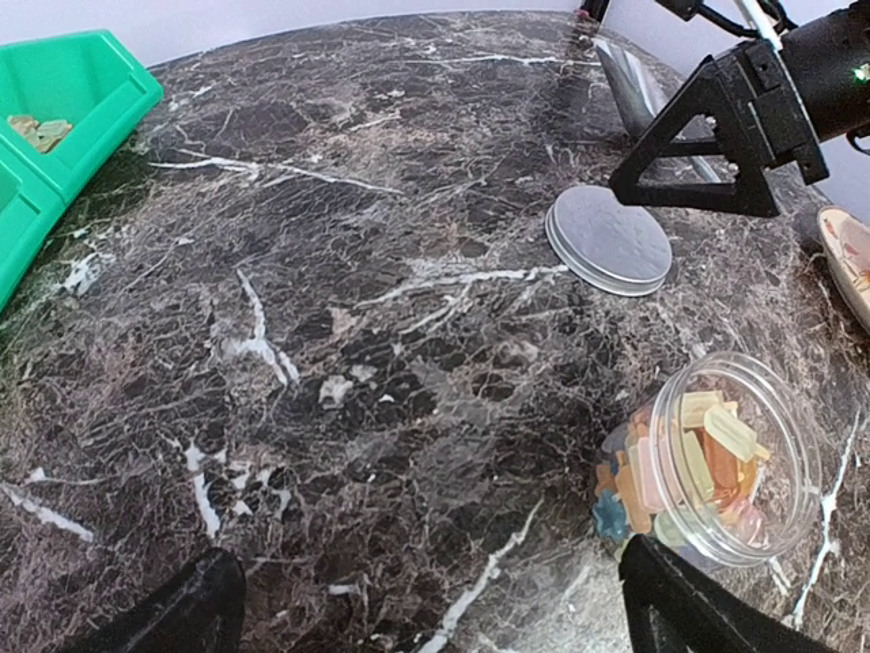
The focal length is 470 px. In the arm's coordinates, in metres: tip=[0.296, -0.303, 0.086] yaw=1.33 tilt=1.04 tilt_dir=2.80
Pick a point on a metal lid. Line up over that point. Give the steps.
Metal lid: at (612, 244)
Spot straight below the gripper: (400, 592)
Gap right in the image ~ 0.121 m
Gap up in the image ~ 0.179 m
Image right, in the arm's axes = (cos(yaw), sin(yaw)) = (cos(1.33), sin(1.33)) = (0.238, 0.971)
Image up, in the arm's axes = (-sin(yaw), cos(yaw)) = (-0.971, 0.238)
Move = gap right * image right + gap up * image up = 0.121 * (0.238, 0.971) + 0.179 * (-0.971, 0.238) = (-0.145, 0.160) m
New position = tip + move = (0.296, -0.303) + (-0.145, 0.160) = (0.151, -0.143) m
Distance to move = sqrt((-0.145)**2 + 0.160**2) = 0.216 m
Lined up to begin with (within 0.02 m)? 0.216 >= 0.02, so no
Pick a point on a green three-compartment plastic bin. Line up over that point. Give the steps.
Green three-compartment plastic bin: at (79, 80)
Spot straight below the gripper: (400, 592)
Gap right in the image ~ -0.248 m
Gap up in the image ~ 0.279 m
Image right, in the arm's axes = (cos(yaw), sin(yaw)) = (cos(1.33), sin(1.33)) = (0.238, 0.971)
Image up, in the arm's axes = (-sin(yaw), cos(yaw)) = (-0.971, 0.238)
Move = gap right * image right + gap up * image up = -0.248 * (0.238, 0.971) + 0.279 * (-0.971, 0.238) = (-0.330, -0.174) m
New position = tip + move = (0.296, -0.303) + (-0.330, -0.174) = (-0.034, -0.477) m
Distance to move = sqrt((-0.330)**2 + (-0.174)**2) = 0.373 m
Lined up to begin with (within 0.02 m)? 0.373 >= 0.02, so no
